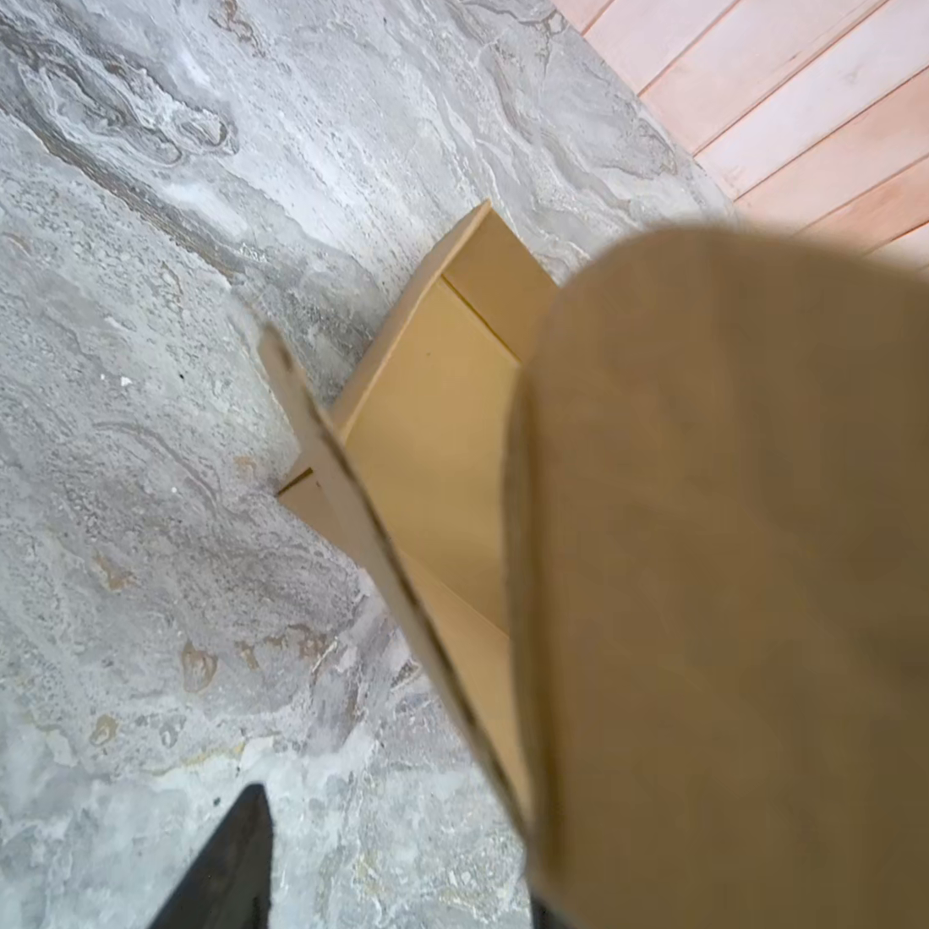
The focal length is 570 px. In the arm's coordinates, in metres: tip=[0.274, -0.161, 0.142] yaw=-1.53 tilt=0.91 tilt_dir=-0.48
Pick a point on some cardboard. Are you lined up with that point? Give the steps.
Cardboard: pixel (423, 408)
Going straight down, the gripper lands at: (202, 730)
Error right in the image ≈ 0.093 m
Error up in the image ≈ 0.133 m
Image right, in the arm's axes = (cos(yaw), sin(yaw)) = (cos(-1.53), sin(-1.53)) = (0.041, -0.999)
Image up, in the arm's axes = (-sin(yaw), cos(yaw)) = (0.999, 0.041)
Move = error right * image right + error up * image up = 0.093 * (0.041, -0.999) + 0.133 * (0.999, 0.041) = (0.137, -0.087) m
Target = tip + move = (0.274, -0.161) + (0.137, -0.087) = (0.411, -0.248) m
Length of the move = sqrt(0.137^2 + (-0.087)^2) = 0.162 m
Lined up (within 0.02 m)? 0.162 >= 0.02, so no
